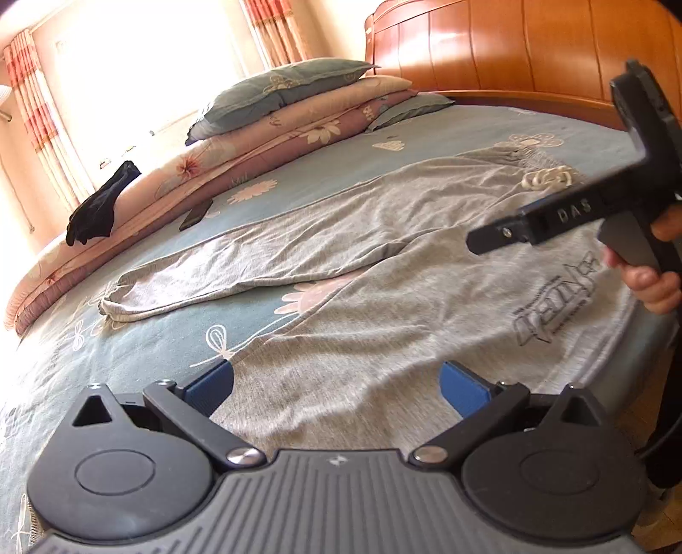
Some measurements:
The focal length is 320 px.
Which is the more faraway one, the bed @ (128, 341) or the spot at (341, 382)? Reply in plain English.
That would be the bed @ (128, 341).

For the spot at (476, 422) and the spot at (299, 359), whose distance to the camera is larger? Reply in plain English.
The spot at (299, 359) is more distant.

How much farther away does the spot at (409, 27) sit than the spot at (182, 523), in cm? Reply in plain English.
About 103.1 cm.

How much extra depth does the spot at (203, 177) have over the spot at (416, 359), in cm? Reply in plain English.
The spot at (203, 177) is 67.2 cm farther back.

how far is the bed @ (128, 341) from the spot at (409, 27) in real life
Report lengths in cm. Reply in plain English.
Around 158.0 cm.

